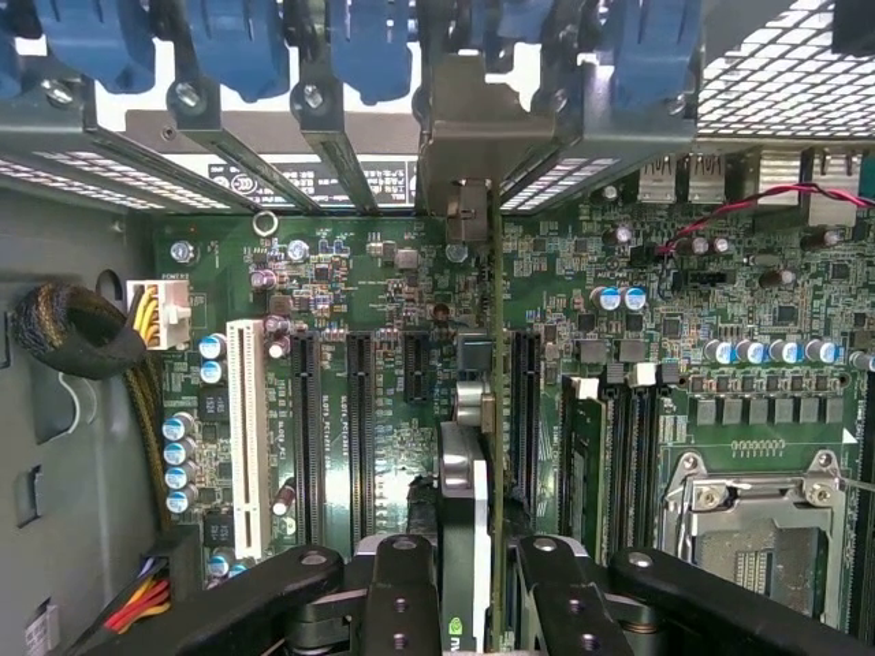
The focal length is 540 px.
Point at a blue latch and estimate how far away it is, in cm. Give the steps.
Position in the image: (369, 56)
Edge pixels: (331, 52), (410, 52)
Size in the image = 410 - 331 = 79 px
Physical size ≈ 1.2 cm
Distance = focal length × physical size / size in the image = 540 × 1.2 / 79 = 8.2 cm
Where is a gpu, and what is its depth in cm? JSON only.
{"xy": [465, 479], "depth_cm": 12.9}
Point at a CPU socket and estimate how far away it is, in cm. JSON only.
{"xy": [758, 528], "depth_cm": 21.4}
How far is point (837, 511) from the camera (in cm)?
21.6
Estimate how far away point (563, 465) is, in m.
0.208
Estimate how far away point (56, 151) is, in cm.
9.8
